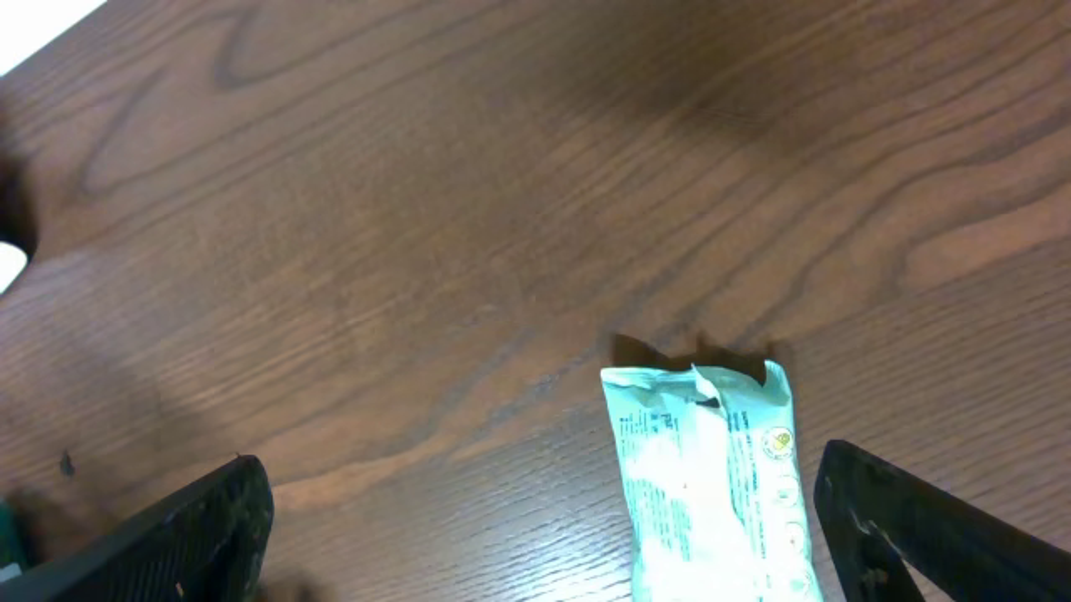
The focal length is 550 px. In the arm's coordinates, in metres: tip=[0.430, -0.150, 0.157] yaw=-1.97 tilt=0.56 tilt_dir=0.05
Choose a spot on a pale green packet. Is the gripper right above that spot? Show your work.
Pale green packet: pixel (705, 428)
Going straight down, the gripper lands at: (619, 402)
Gap right in the picture ~ 0.035 m
Gap up in the picture ~ -0.009 m
Picture right, in the arm's axes = (cos(yaw), sin(yaw)) = (cos(-1.97), sin(-1.97)) = (-0.389, -0.921)
Picture up, in the arm's axes = (-sin(yaw), cos(yaw)) = (0.921, -0.389)
Move = gap right * picture right + gap up * picture up = 0.035 * (-0.389, -0.921) + (-0.009) * (0.921, -0.389) = (-0.022, -0.029) m
Goal = tip + move = (0.430, -0.150) + (-0.022, -0.029) = (0.408, -0.179) m
Distance to move = sqrt((-0.022)**2 + (-0.029)**2) = 0.036 m
Lined up (within 0.02 m)? 0.036 >= 0.02, so no
